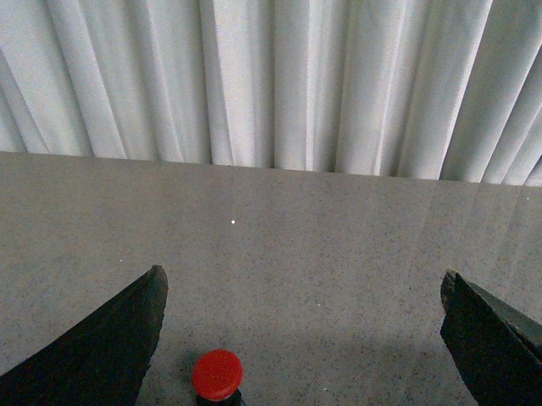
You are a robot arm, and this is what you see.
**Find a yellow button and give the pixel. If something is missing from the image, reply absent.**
absent

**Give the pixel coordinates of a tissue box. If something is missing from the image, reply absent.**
absent

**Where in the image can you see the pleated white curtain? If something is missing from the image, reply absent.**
(271, 84)

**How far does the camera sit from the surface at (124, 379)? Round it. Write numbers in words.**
Eight centimetres

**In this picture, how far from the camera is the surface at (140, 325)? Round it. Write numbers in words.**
Eight centimetres

